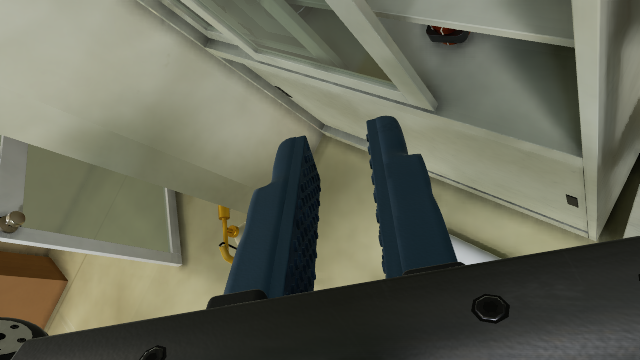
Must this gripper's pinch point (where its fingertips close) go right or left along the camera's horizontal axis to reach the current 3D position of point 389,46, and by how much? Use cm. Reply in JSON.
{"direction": "right", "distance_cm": 8.8}

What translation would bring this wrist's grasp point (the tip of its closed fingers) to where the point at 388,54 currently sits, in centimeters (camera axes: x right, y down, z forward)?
(9.0, -16.9, 45.5)

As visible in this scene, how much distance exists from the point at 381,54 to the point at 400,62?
0.031 m

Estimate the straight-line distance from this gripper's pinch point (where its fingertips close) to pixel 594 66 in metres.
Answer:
0.347

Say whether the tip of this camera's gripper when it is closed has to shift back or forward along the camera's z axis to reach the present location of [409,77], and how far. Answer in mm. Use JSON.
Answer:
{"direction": "forward", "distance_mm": 506}

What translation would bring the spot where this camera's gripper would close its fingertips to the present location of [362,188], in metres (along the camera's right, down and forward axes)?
(0.153, 0.042, 1.457)

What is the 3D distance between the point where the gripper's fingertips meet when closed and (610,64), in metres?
0.398

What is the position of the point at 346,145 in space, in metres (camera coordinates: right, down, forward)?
(0.106, -0.138, 1.703)

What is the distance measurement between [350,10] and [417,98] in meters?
0.255

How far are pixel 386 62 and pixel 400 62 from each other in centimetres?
2.5

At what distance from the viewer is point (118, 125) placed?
3.713 feet

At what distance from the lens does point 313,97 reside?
4.225 ft

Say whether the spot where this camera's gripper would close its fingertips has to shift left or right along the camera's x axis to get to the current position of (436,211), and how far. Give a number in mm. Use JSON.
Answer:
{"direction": "right", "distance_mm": 18}

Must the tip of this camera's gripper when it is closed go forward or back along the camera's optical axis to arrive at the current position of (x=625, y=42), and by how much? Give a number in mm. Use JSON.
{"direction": "forward", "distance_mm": 283}

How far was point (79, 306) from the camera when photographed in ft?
7.685

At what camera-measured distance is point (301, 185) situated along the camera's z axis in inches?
4.89

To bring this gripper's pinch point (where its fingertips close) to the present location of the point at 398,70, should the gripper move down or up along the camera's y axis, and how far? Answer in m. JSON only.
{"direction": "up", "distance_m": 0.157}

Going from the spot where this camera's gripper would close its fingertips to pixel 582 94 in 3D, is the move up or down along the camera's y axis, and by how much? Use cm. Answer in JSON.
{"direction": "up", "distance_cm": 7.9}

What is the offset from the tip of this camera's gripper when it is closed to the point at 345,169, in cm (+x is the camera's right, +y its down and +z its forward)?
(9.2, -3.1, 152.1)

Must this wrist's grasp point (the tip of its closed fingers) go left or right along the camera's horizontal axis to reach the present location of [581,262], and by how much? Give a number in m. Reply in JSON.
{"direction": "right", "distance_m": 0.028}
